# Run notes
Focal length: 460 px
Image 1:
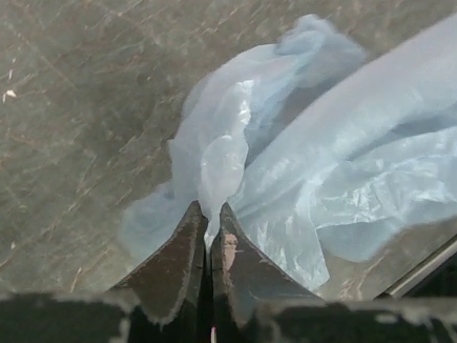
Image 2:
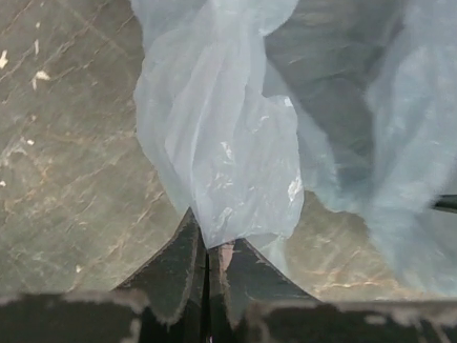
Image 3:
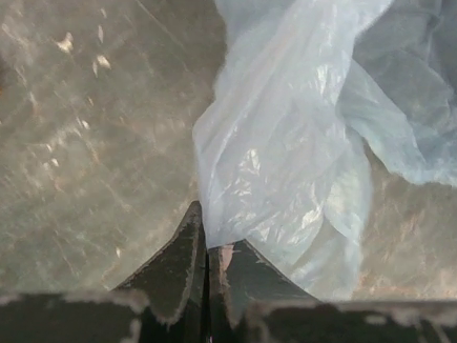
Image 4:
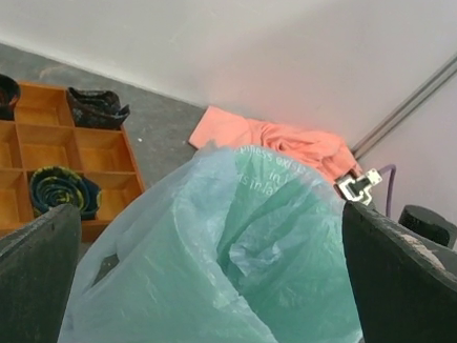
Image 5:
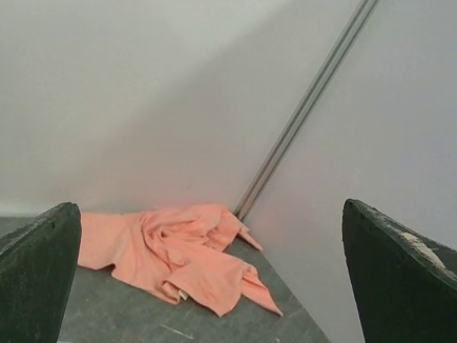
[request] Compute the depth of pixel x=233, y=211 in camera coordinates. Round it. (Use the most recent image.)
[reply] About 1.30 metres.
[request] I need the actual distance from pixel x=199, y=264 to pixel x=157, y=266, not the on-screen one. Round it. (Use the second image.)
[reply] About 0.01 metres.
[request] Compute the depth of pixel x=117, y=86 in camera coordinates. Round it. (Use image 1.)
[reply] About 0.41 metres.
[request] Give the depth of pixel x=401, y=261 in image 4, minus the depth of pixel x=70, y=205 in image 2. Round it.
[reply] -0.19 metres.
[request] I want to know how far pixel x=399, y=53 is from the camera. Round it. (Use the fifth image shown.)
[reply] About 1.00 metres.
